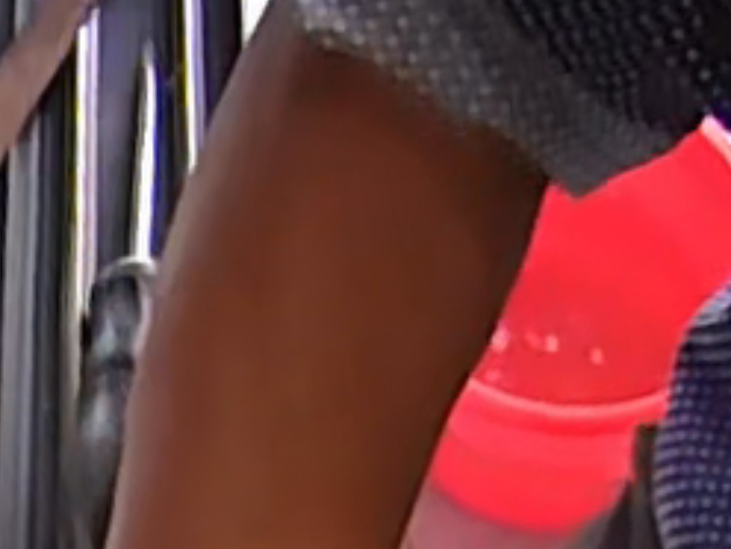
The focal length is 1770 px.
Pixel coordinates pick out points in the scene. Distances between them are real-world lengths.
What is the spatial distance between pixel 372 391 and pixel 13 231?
7.02 inches

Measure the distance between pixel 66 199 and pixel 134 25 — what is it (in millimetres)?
64

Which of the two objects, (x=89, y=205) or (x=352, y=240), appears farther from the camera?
(x=89, y=205)

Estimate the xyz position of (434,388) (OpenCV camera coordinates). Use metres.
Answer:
(0.015, 0.024, 0.380)

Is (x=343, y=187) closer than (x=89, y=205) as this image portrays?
Yes

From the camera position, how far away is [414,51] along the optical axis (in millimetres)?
350

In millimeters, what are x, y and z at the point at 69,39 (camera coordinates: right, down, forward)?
(-91, -72, 538)

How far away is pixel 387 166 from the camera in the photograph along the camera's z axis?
372 mm

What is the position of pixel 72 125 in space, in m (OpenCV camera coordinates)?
(-0.089, -0.045, 0.530)

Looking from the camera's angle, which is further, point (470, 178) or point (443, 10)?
point (470, 178)

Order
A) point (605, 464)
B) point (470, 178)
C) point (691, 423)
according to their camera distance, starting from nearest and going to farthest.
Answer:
point (470, 178)
point (691, 423)
point (605, 464)

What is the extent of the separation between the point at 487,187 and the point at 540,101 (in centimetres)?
3.8

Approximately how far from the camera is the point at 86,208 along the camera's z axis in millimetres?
519

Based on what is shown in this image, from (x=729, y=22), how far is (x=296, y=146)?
0.091 m

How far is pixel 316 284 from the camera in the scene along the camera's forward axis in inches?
14.38

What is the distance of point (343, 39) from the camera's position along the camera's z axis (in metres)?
0.351

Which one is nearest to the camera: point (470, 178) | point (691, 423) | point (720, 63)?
point (720, 63)

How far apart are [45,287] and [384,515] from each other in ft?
0.566

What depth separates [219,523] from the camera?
35.1cm

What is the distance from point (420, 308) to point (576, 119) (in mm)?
52

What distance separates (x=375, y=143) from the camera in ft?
1.215

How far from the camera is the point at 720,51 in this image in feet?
1.106

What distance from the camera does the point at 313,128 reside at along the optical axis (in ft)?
1.201
